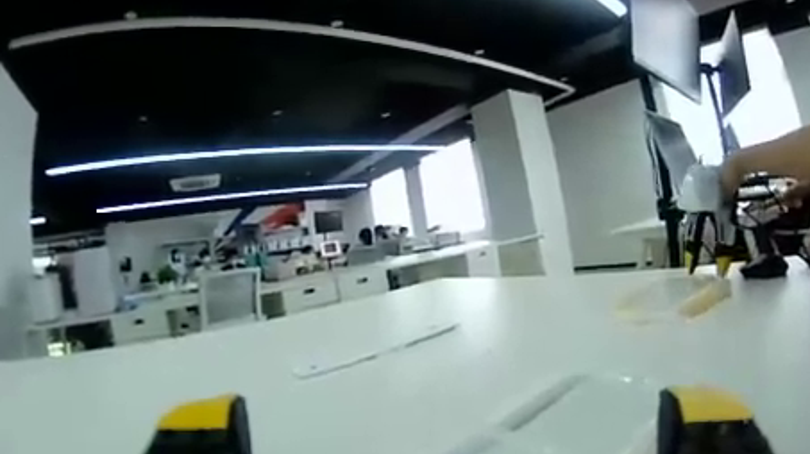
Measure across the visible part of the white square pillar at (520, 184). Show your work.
True size ≈ 104.9 cm
Opposite edges: (483, 191), (559, 178)
Size in pixels = √((559 - 483)² + (191 - 178)²) = 77 px
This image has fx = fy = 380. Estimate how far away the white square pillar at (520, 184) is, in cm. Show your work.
Depth = focal length × true size / size in pixels = 380 × 104.9 / 77 = 517.7 cm
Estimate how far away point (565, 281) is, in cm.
92.1
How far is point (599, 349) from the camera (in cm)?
41.9
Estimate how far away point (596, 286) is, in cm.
77.0
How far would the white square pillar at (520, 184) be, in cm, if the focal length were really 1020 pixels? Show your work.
Depth = focal length × true size / size in pixels = 1020 × 104.9 / 77 = 1389.6 cm
